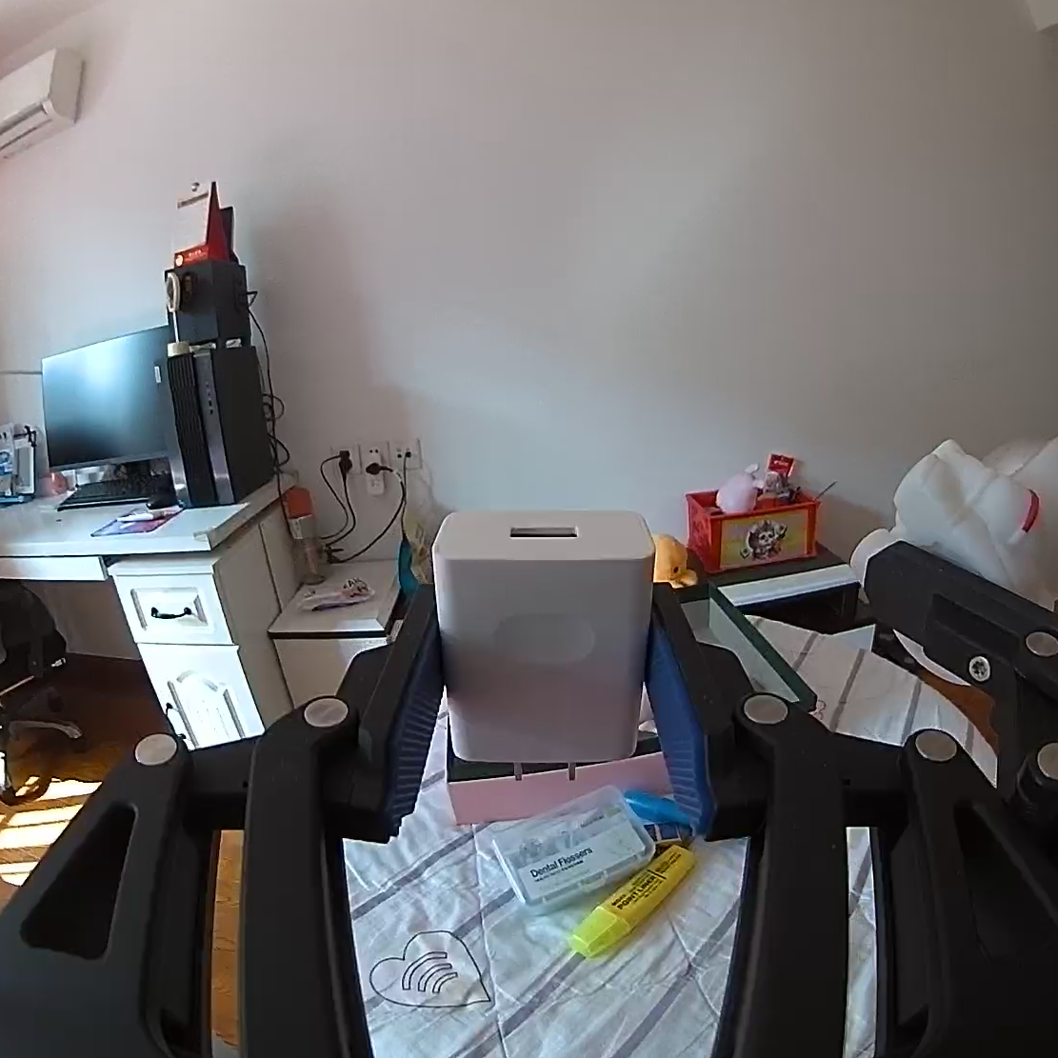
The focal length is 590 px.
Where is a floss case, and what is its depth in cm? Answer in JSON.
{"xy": [571, 855], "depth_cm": 28.8}
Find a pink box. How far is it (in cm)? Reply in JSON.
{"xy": [552, 788], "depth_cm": 36.3}
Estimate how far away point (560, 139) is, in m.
1.470
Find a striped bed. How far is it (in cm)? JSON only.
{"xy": [457, 917], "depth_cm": 27.1}
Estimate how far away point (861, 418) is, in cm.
164.5
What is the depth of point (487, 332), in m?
1.543
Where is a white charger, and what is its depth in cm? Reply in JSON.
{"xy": [543, 631], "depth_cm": 10.1}
